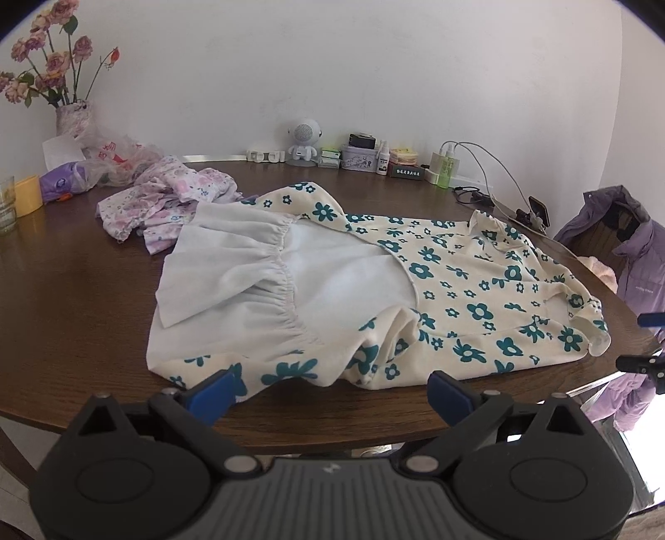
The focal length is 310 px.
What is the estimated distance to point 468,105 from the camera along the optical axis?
0.752 meters

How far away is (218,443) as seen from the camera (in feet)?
0.220

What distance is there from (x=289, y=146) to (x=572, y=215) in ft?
3.982

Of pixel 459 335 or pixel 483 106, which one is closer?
pixel 459 335

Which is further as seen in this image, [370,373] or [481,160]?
[481,160]

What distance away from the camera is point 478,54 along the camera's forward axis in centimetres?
64.2

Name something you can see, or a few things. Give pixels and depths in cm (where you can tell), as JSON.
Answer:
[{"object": "dark wooden table", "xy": [75, 291], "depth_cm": 25.1}, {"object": "purple jacket", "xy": [636, 266]}, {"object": "crumpled pink floral garment", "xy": [166, 200], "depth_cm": 36.5}, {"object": "yellow cup", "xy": [29, 195]}]

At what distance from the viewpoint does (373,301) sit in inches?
11.47

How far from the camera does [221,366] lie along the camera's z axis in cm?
18.4

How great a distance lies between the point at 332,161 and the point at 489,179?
1.861ft

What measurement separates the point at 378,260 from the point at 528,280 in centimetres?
22.2

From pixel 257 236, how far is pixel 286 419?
23.4cm

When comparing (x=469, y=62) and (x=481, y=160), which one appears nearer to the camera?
(x=469, y=62)

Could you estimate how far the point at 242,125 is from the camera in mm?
724

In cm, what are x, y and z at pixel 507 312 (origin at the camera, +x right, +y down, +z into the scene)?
(18.7, 1.2, 29.4)

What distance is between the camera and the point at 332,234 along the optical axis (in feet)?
1.314

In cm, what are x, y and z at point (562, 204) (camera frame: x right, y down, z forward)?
(97.4, -41.4, 99.4)

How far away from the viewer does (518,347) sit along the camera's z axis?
0.847 ft
